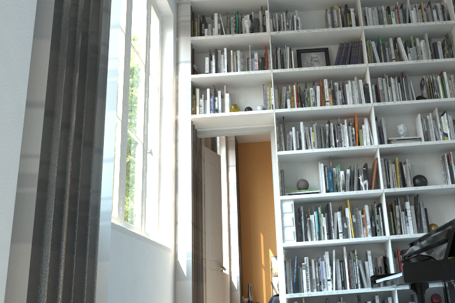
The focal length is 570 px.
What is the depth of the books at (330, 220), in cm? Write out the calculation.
Endpoints: (328, 203), (331, 239)
Actual span ≈ 29.1 cm
Span in pixels = sqrt((331 - 328)^2 + (239 - 203)^2) = 36 px
Distance = focal length * actual span / span in pixels = 570 * 29.1 / 36 = 460.8 cm
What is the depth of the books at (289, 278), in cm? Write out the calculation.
Endpoints: (287, 260), (289, 293)
Actual span ≈ 26.8 cm
Span in pixels = sqrt((289 - 287)^2 + (293 - 260)^2) = 33 px
Distance = focal length * actual span / span in pixels = 570 * 26.8 / 33 = 462.9 cm
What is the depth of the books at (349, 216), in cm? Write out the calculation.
Endpoints: (346, 200), (352, 238)
Actual span ≈ 31.5 cm
Span in pixels = sqrt((352 - 346)^2 + (238 - 200)^2) = 38 px
Distance = focal length * actual span / span in pixels = 570 * 31.5 / 38 = 472.5 cm
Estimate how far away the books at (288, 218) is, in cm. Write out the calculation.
Endpoints: (287, 199), (289, 241)
Actual span ≈ 34.4 cm
Span in pixels = sqrt((289 - 287)^2 + (241 - 199)^2) = 42 px
Distance = focal length * actual span / span in pixels = 570 * 34.4 / 42 = 466.9 cm
